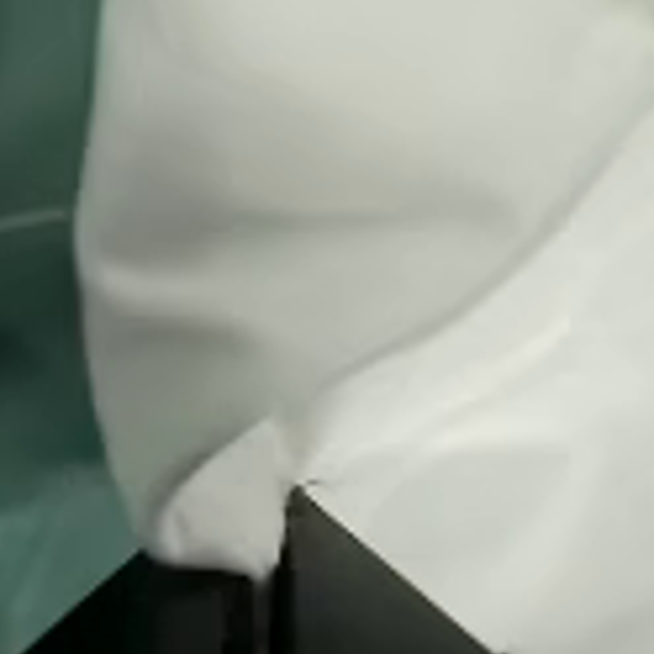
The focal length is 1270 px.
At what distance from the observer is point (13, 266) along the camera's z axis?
141 mm

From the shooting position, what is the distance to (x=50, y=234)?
0.463ft

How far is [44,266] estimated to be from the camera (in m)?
0.143

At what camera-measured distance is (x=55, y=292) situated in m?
0.146

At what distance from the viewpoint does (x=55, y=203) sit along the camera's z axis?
0.139 meters

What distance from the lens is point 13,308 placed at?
14.4cm

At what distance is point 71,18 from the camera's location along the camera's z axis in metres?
0.128
